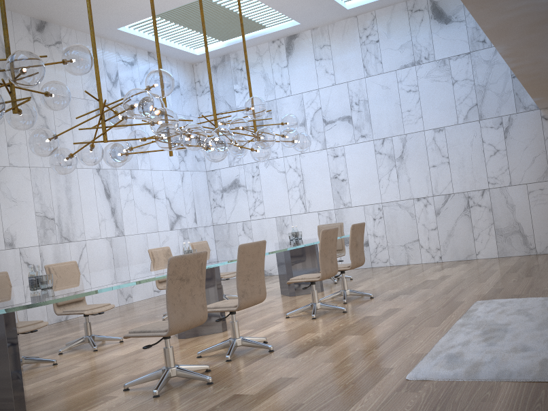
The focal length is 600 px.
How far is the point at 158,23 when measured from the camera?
11.2 m

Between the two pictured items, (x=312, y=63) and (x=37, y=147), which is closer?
(x=37, y=147)

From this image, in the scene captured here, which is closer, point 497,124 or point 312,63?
point 497,124

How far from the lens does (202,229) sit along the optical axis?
43.9 ft

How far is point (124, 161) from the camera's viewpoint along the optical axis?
661 cm

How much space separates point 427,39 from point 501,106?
1.86 meters

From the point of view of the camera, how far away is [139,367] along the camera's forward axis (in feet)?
17.7

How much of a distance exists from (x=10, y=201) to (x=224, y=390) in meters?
6.07

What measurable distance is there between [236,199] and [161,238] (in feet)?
7.07

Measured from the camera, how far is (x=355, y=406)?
11.8 ft

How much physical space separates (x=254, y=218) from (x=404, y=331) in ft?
26.0

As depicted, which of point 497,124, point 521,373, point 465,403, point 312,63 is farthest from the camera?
point 312,63

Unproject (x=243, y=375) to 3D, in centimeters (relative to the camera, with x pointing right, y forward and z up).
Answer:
(-24, 467, -132)

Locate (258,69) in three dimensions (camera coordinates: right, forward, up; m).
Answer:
(-0.35, 13.11, 2.96)

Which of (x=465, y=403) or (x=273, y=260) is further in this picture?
(x=273, y=260)

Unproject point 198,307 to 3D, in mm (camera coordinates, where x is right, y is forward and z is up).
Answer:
(-590, 4667, -791)

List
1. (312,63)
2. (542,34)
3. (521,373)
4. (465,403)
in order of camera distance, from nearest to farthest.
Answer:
(465,403) < (521,373) < (542,34) < (312,63)

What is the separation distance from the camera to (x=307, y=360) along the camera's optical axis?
16.1 feet

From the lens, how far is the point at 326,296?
28.4 feet

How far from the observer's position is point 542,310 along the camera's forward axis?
5.67 m

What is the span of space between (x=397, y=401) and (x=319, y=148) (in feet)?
30.2

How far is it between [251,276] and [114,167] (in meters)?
2.23

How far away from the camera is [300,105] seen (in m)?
12.7
